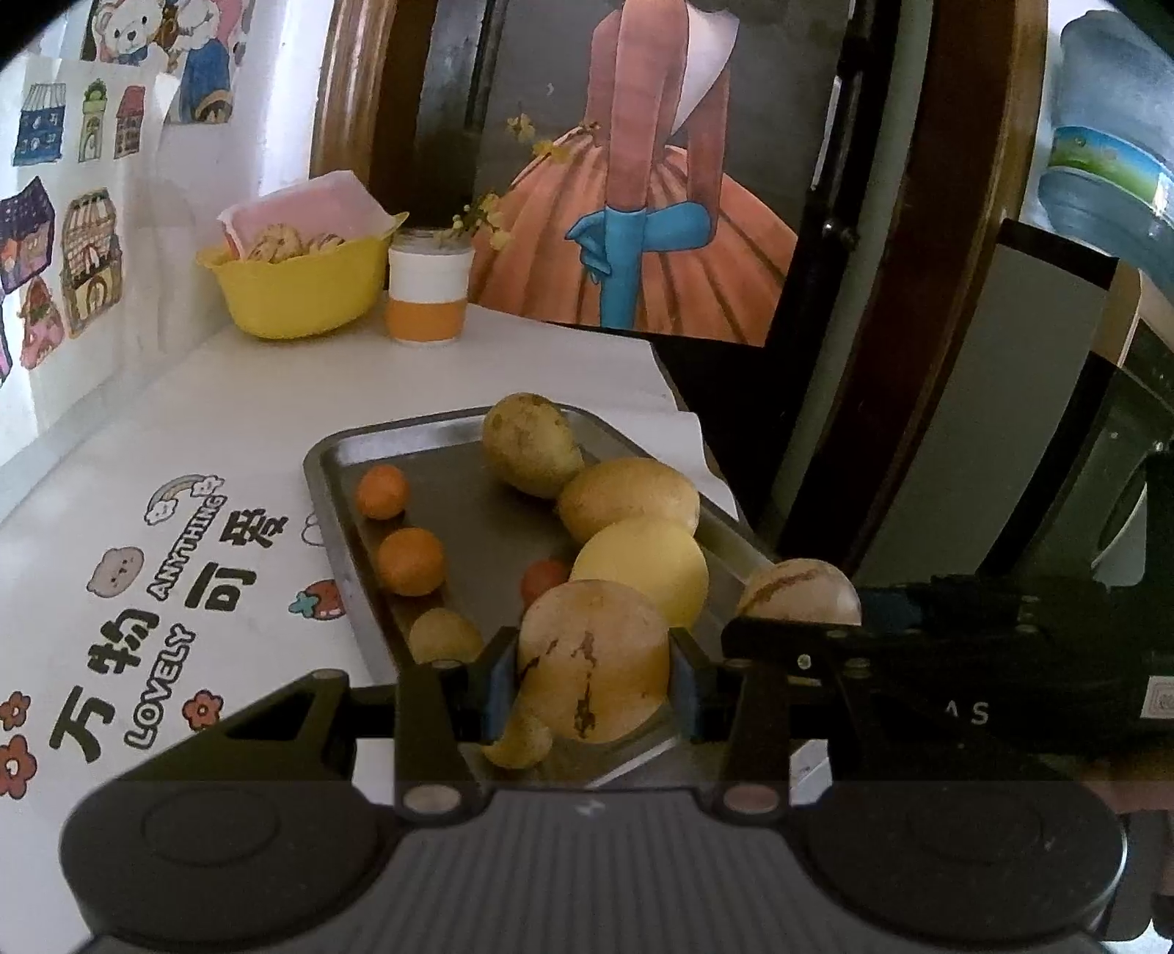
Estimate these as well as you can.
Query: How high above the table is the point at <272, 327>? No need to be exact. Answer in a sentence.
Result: Measured up from the table, the point at <272, 327> is at 2 cm.
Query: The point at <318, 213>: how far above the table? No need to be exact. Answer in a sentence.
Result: The point at <318, 213> is 12 cm above the table.
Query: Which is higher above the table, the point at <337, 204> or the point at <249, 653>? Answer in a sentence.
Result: The one that's higher is the point at <337, 204>.
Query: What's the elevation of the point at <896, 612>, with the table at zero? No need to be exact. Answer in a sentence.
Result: Measured up from the table, the point at <896, 612> is at 6 cm.
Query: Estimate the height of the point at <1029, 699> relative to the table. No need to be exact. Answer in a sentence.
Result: Relative to the table, the height of the point at <1029, 699> is 11 cm.
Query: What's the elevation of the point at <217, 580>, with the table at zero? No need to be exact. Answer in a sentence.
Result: Measured up from the table, the point at <217, 580> is at 0 cm.
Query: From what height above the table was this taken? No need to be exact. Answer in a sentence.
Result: The lens's height over the table is 18 cm.
